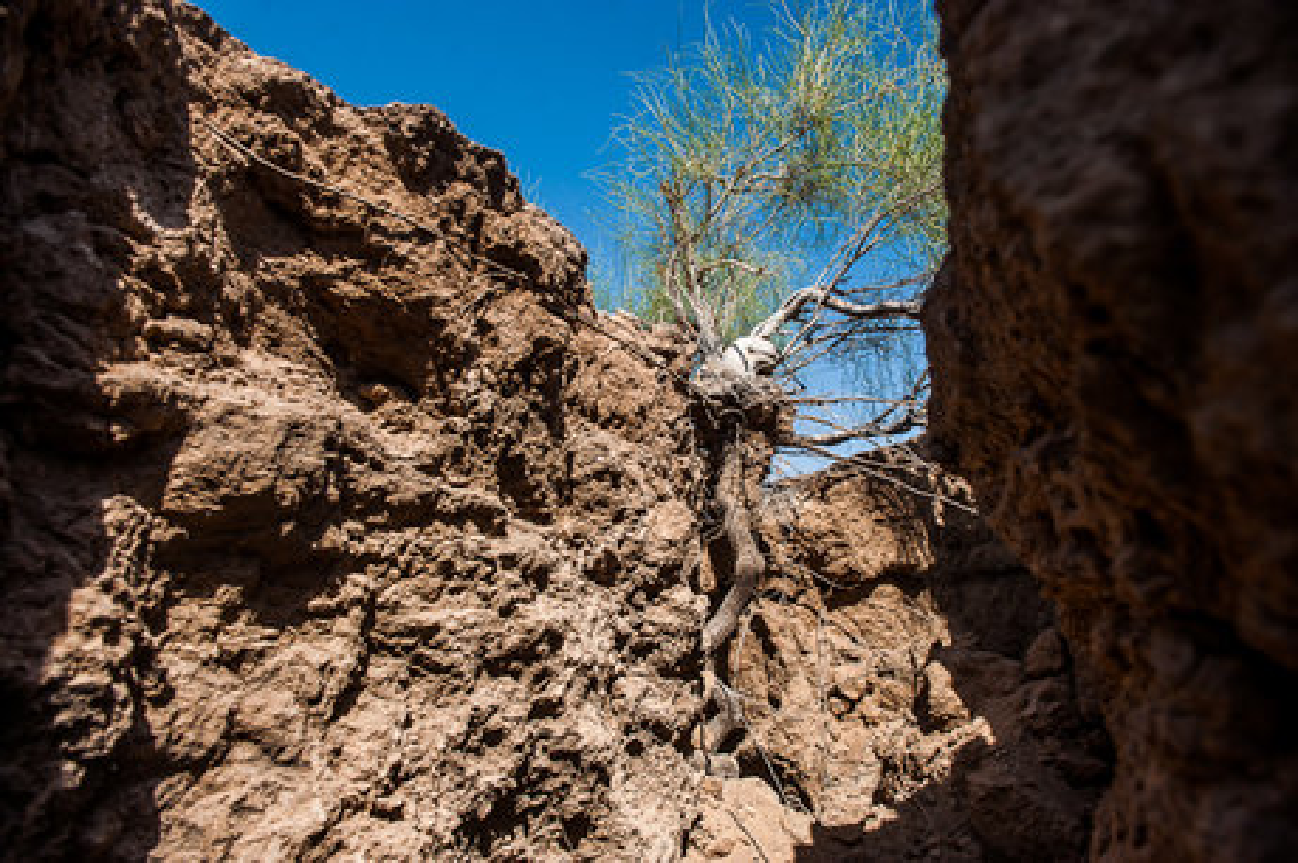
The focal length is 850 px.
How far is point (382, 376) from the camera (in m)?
2.170
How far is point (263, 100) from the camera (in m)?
2.006
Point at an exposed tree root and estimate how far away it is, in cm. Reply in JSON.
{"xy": [740, 551], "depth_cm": 339.9}
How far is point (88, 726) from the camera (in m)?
1.497
